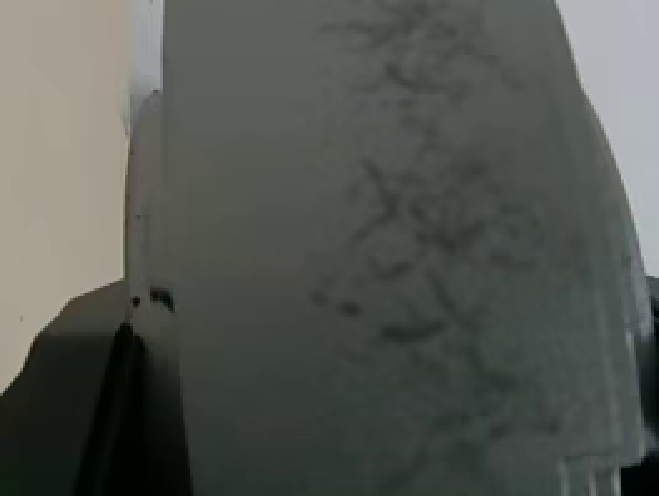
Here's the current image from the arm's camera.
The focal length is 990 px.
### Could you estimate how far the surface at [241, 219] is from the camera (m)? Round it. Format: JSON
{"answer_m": 0.07}

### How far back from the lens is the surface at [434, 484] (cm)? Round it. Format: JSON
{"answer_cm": 6}

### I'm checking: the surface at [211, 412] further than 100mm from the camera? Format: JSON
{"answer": false}

